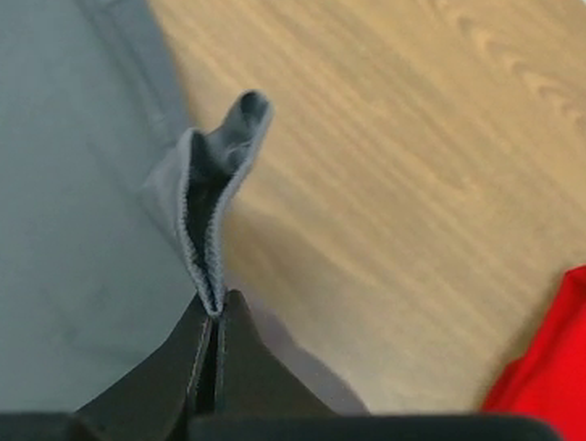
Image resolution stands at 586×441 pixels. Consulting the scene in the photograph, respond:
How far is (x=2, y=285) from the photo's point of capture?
1.066 feet

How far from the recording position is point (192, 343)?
4.27 inches

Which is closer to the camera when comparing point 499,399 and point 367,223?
point 499,399

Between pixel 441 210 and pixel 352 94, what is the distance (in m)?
0.082

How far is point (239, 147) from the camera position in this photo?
17.3cm

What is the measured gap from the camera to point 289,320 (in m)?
0.332

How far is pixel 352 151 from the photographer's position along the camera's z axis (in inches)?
13.97

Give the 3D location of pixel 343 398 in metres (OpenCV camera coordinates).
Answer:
(0.025, 0.090, 0.323)

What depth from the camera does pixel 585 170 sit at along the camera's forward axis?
1.183 feet

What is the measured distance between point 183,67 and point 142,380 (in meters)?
0.293

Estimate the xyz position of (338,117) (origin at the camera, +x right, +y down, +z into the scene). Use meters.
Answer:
(0.025, -0.058, 0.359)

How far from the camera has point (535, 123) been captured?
36.5 centimetres

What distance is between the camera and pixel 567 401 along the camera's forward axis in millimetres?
302

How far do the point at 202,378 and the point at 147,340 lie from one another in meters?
0.242

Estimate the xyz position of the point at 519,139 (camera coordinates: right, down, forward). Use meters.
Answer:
(0.125, -0.045, 0.362)

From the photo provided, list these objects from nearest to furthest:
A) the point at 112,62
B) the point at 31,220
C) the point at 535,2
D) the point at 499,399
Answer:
the point at 499,399 → the point at 31,220 → the point at 112,62 → the point at 535,2

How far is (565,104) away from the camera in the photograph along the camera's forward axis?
368 millimetres

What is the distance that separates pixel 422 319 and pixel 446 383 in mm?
35

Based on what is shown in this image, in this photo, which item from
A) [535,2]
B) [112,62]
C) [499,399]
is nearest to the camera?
[499,399]

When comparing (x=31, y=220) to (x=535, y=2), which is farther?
(x=535, y=2)

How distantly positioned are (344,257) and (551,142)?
13.4 cm
